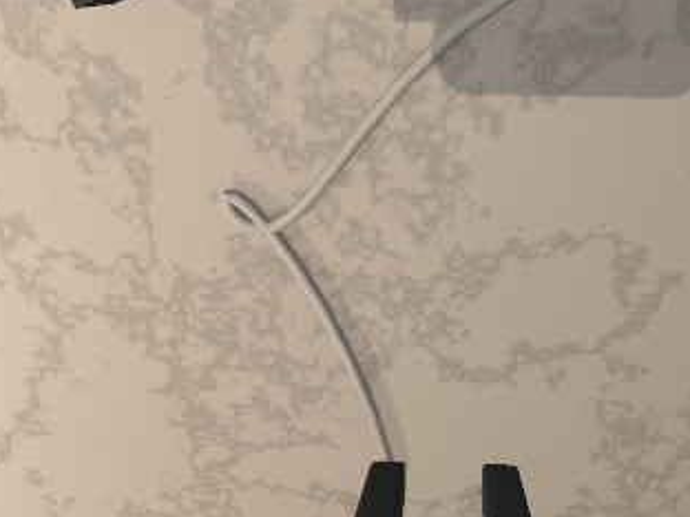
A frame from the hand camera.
The sideways correction needed to align the end effector with point (111, 323) is 7.6 inches to the left.
For the arm to point straight at point (293, 102), its up/down shift in the gripper's own frame is 1.3 inches up.
The lateral correction needed for point (293, 102) is to the left.
